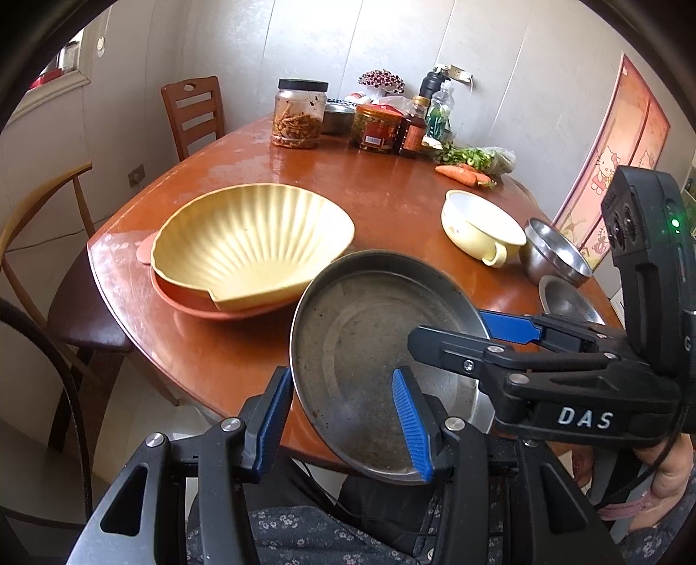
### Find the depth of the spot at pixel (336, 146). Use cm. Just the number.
48.0

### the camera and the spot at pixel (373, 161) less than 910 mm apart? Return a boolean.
true

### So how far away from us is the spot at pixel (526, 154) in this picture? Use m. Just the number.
1.082

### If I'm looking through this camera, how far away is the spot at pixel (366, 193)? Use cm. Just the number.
34.2

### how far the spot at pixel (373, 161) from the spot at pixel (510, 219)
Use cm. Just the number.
27.7

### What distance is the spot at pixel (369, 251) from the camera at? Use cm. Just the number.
15.6

